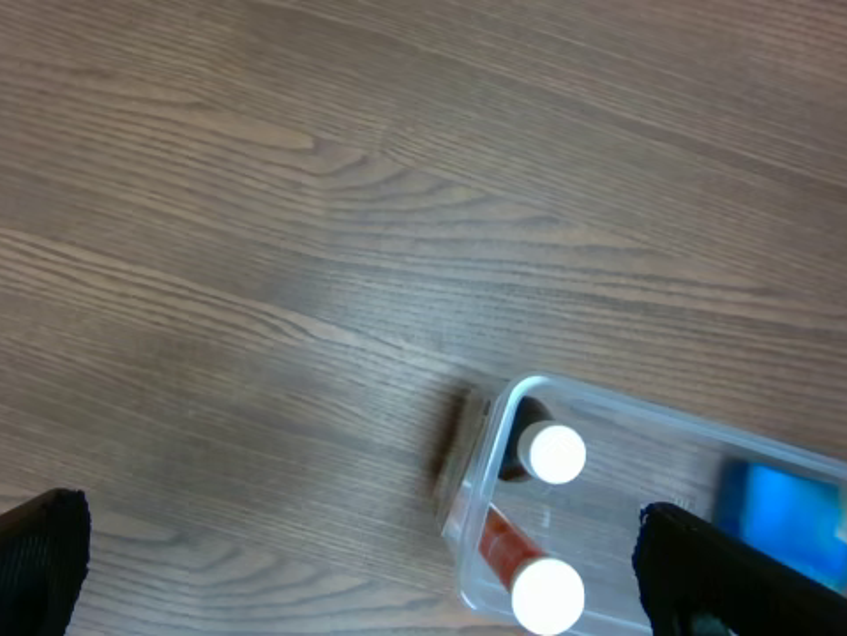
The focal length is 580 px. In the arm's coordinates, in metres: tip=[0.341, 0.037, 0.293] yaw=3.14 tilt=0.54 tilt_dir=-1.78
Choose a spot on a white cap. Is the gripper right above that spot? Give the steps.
White cap: at (547, 590)
Going straight down, the gripper lands at: (305, 401)
Gap right in the picture ≈ 0.108 m
Gap up in the picture ≈ -0.078 m
Picture right, in the arm's axes = (cos(yaw), sin(yaw)) = (cos(3.14), sin(3.14)) = (-1.000, 0.002)
Picture up, in the arm's axes = (-sin(yaw), cos(yaw)) = (-0.002, -1.000)
Move = gap right × picture right + gap up × picture up = 0.108 × (-1.000, 0.002) + (-0.078) × (-0.002, -1.000) = (-0.108, 0.078) m
Goal = tip + move = (0.341, 0.037) + (-0.108, 0.078) = (0.233, 0.115) m
Distance to move = √((-0.108)² + 0.078²) = 0.133 m
Lined up (within 0.02 m)? 0.133 ≥ 0.02, so no
